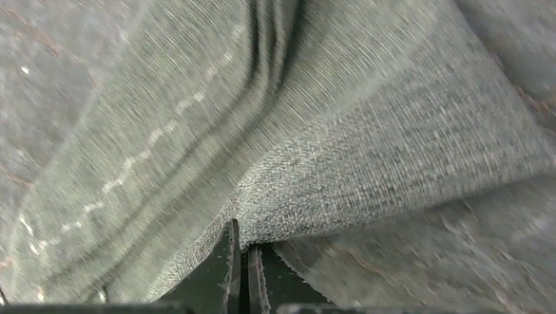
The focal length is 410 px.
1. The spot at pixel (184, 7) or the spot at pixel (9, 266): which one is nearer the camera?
spot at pixel (184, 7)
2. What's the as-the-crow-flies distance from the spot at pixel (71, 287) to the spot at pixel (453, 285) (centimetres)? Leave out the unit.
20.7
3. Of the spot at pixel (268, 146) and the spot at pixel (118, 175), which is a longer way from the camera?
spot at pixel (118, 175)
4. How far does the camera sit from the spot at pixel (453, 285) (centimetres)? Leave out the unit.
14.3
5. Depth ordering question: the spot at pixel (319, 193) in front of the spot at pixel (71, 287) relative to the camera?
Yes.
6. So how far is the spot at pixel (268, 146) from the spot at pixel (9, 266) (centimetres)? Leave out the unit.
25.3
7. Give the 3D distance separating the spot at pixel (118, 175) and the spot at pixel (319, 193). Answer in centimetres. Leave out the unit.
12.0
